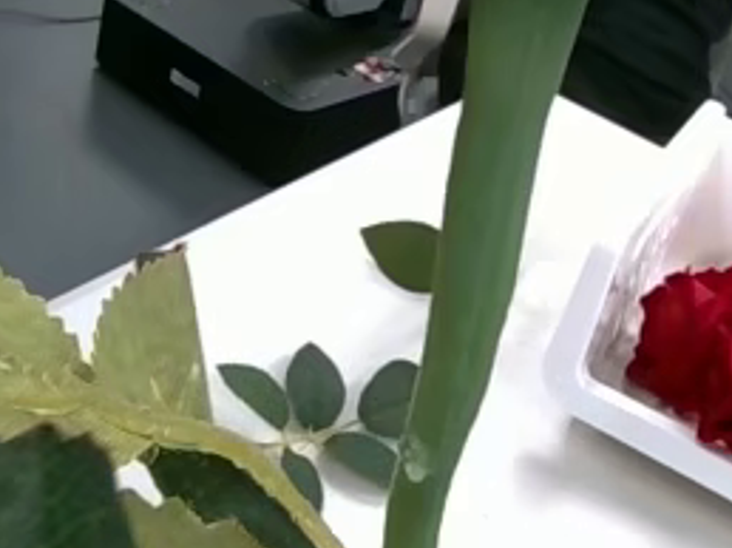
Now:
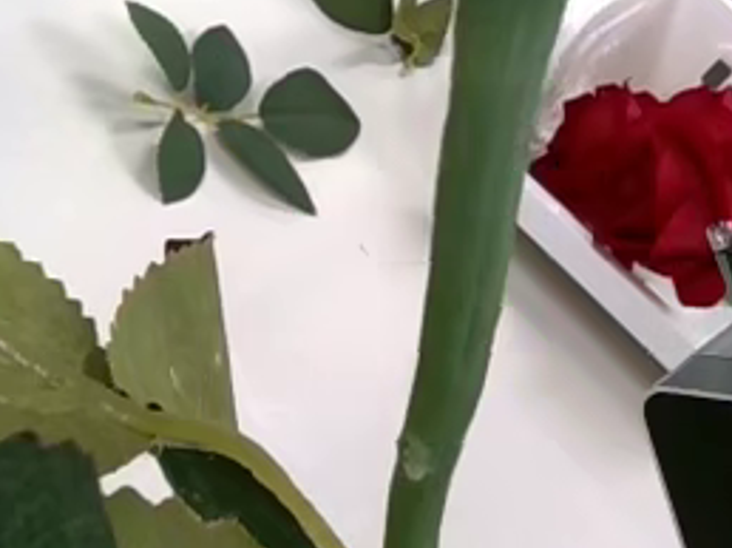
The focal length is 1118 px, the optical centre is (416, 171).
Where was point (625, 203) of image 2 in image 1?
[715, 394]
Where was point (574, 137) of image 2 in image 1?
[655, 334]
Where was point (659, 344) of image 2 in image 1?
out of view
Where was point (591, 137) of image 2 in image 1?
[669, 332]
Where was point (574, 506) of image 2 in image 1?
out of view
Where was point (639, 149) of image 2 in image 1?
[712, 340]
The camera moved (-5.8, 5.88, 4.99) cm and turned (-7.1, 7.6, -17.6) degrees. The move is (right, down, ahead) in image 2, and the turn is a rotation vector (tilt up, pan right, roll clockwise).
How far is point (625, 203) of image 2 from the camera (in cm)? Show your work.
In image 1: (715, 394)
Lens distortion: small
With the camera's turn undone = (715, 394) rotated by (7.1, -7.6, 17.6) degrees = (502, 305)
Disparity in x = 502 - 625 = -123 px
Pixels from centre = 502 - 416 = 86 px
Depth = (focal length * move right - pixels from centre * move ahead) / disparity = (1118 * (-5.8) - 86 * 4.99) / (-123) = (-6484.4 - 429.14) / (-123) = -6913.54 / (-123) = 56.2 cm
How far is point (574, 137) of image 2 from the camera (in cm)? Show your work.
In image 1: (655, 334)
Lens distortion: small
With the camera's turn undone = (655, 334) rotated by (7.1, -7.6, 17.6) degrees = (466, 235)
Disparity in x = 466 - 574 = -108 px
Pixels from centre = 466 - 416 = 50 px
Depth = (focal length * move right - pixels from centre * move ahead) / disparity = (1118 * (-5.8) - 50 * 4.99) / (-108) = (-6484.4 - 249.5) / (-108) = -6733.9 / (-108) = 62.4 cm
